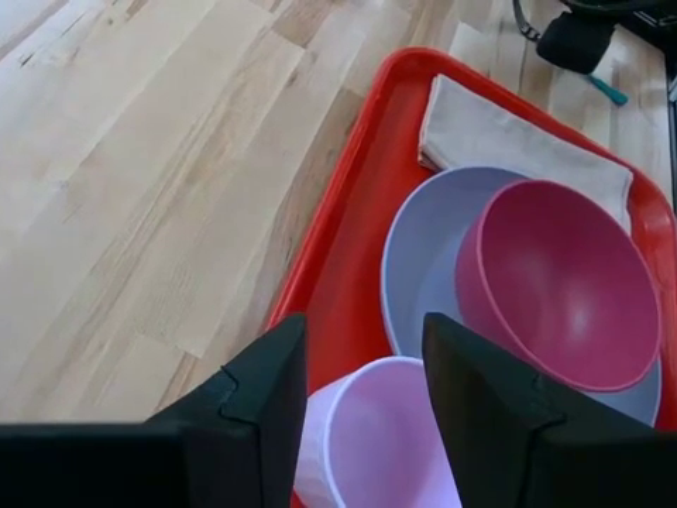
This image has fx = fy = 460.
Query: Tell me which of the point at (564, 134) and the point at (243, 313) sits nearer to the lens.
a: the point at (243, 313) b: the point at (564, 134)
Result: a
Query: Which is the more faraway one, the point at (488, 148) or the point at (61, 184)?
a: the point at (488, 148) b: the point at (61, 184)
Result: a
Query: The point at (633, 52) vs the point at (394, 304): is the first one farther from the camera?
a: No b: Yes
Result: b
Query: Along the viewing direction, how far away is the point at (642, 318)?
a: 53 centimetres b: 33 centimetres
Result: b
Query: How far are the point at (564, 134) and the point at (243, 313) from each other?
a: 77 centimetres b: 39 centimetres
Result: b
